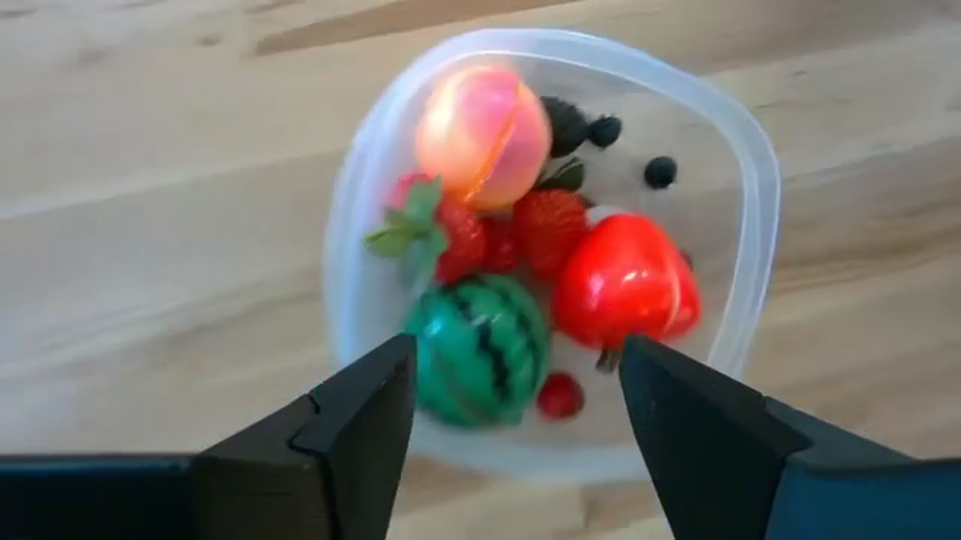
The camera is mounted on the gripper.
Query: If this image had been mistakenly mirrored left-to-right, on which side of the tupperware would the striped green ball @ column 479, row 345 appear, left or right?
Result: Right
Query: Which appears later when sweeping across the photo from left to right, the striped green ball @ column 479, row 345 or the tupperware?
Result: The tupperware
